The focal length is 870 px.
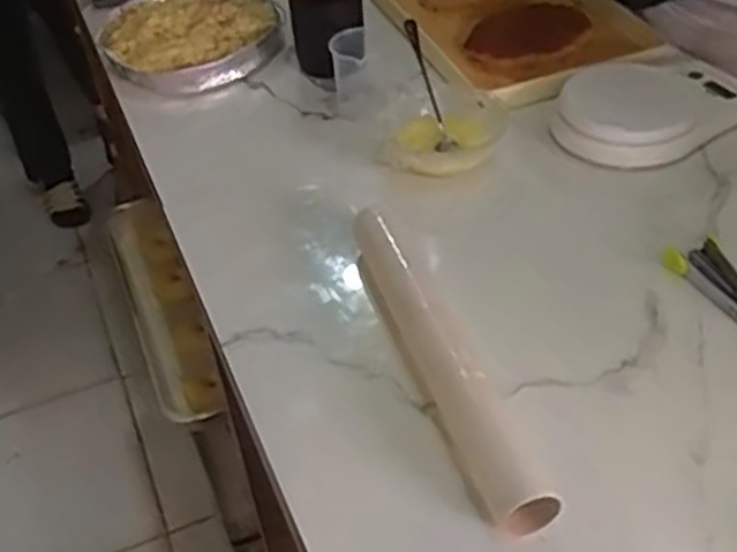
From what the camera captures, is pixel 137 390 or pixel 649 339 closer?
pixel 649 339

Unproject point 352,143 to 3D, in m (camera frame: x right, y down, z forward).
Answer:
(-0.018, -0.141, 0.918)

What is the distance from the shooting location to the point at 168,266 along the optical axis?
3.479 feet

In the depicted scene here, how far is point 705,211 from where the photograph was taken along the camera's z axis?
2.538 ft

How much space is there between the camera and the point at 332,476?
686 millimetres

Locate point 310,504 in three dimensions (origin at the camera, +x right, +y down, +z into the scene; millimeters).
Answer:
(-46, 179, 680)

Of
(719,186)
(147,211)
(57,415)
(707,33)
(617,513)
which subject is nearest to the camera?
(617,513)

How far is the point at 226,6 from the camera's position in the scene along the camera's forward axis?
102.9 centimetres

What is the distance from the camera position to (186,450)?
160.6 cm

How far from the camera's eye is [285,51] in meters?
1.016

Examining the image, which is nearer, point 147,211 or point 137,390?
point 147,211

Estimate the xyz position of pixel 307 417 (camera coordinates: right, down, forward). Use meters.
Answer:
(-0.049, 0.112, 0.682)

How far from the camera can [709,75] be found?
887 millimetres

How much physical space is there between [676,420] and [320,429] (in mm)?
261

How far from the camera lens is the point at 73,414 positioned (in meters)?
1.681

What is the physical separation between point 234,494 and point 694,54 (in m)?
0.707

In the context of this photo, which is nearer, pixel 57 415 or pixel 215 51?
pixel 215 51

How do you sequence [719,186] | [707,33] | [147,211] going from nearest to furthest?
[719,186] < [707,33] < [147,211]

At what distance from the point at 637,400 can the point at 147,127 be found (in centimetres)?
62.3

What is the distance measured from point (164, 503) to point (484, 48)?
3.276 ft

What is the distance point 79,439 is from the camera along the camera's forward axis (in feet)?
5.434

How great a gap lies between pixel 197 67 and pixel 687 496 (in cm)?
65.7

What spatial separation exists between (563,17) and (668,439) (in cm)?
52.9
